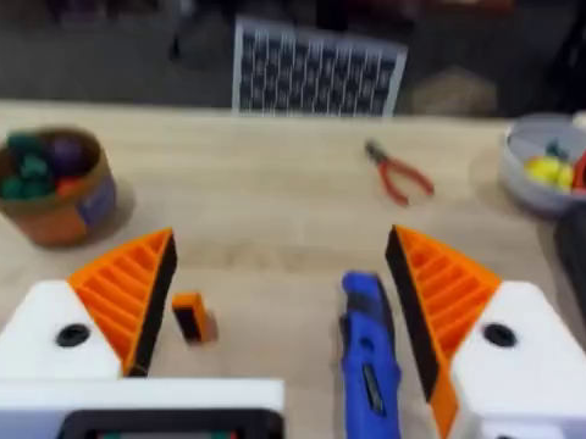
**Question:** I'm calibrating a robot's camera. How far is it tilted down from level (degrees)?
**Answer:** Approx. 49 deg

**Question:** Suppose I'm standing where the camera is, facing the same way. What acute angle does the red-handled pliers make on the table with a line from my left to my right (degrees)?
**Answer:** Approx. 63 deg

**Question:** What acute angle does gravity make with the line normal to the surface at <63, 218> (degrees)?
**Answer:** Approx. 83 deg

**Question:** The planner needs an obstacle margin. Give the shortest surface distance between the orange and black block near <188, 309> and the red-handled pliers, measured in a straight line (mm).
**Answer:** Approx. 297mm

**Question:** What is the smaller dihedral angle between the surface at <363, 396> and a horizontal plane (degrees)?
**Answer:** Approx. 22 deg

